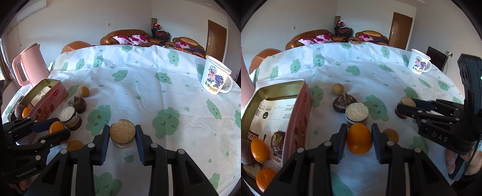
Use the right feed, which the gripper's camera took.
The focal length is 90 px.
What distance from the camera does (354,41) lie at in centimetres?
279.6

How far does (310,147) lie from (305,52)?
1.079 feet

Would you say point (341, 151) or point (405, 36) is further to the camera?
point (405, 36)

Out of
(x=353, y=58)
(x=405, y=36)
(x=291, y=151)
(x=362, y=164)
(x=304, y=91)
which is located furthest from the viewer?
(x=405, y=36)

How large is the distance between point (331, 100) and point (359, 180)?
0.475ft

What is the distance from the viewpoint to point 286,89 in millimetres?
147

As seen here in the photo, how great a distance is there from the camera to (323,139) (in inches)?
4.73

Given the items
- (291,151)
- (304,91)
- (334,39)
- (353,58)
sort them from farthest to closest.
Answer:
(334,39) → (353,58) → (304,91) → (291,151)

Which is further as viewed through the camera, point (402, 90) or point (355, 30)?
point (355, 30)

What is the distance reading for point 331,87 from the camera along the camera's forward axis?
7.17 inches

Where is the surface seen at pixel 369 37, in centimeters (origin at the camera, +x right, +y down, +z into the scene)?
(38.2, -242.6, 279.4)

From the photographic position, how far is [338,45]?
0.986ft

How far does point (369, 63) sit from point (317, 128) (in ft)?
0.92

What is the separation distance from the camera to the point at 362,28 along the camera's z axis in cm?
312.6

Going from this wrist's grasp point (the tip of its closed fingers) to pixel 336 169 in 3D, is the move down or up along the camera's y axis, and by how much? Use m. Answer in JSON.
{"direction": "down", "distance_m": 0.051}

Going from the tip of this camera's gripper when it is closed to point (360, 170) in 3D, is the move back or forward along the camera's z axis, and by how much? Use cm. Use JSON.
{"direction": "back", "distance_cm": 3.4}

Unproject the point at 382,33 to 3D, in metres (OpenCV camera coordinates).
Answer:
(1.050, -3.085, 3.132)

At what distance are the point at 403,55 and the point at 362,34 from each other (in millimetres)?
3619

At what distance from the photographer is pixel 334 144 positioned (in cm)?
7.7

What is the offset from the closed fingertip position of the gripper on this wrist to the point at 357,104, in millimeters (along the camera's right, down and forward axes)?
(-3, -32, 7)

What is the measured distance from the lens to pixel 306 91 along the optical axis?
138 mm

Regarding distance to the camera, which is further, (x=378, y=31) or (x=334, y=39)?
(x=378, y=31)

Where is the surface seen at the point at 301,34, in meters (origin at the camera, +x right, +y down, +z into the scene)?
(-1.631, -1.956, 1.683)

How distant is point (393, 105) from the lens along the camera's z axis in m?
0.18

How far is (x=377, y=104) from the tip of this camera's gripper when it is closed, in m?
0.07

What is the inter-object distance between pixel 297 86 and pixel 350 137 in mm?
140

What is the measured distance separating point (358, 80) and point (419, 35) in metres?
3.90
